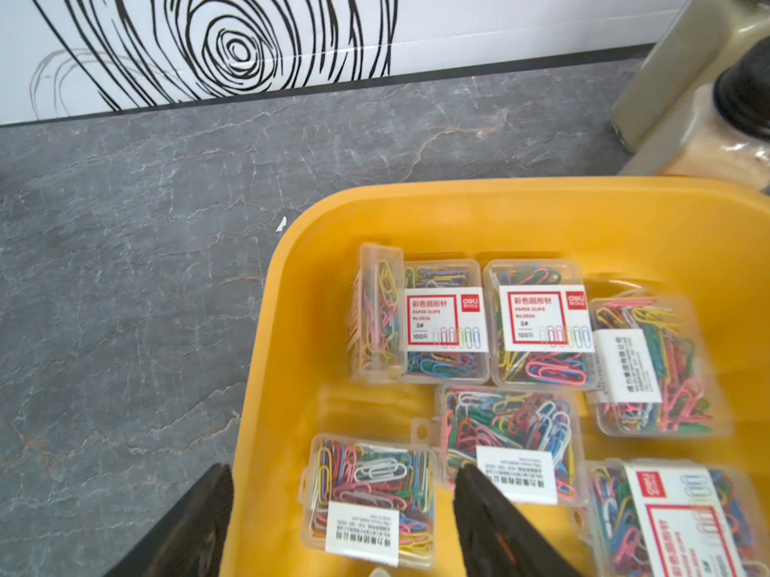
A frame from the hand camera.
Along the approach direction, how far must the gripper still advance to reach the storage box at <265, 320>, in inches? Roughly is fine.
3 inches.
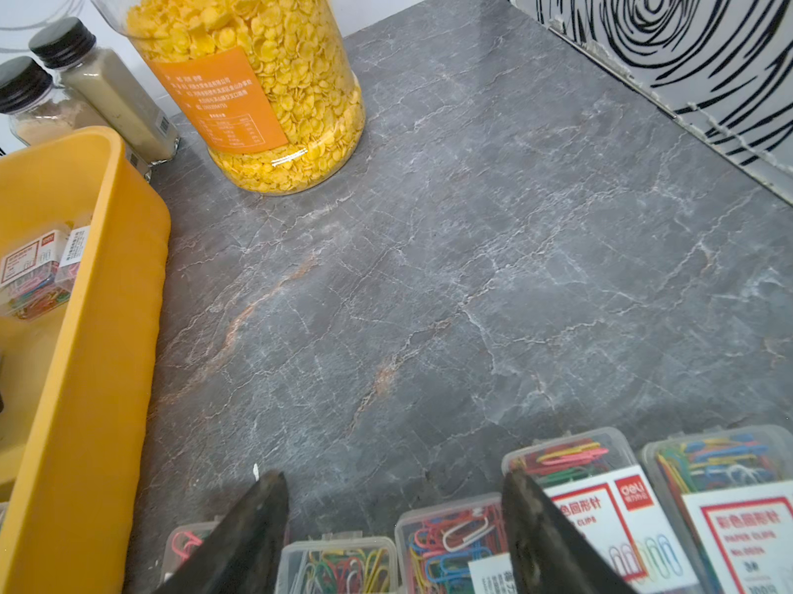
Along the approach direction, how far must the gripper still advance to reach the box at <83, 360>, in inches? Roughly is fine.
3 inches.
